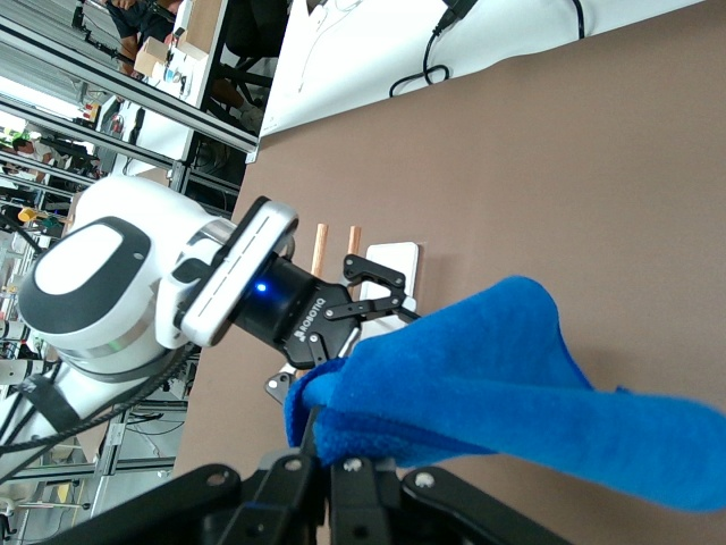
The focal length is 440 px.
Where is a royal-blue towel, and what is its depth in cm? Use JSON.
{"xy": [480, 377], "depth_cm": 14.2}
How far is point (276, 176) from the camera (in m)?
1.065
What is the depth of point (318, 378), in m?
0.142
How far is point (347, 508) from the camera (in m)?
0.095
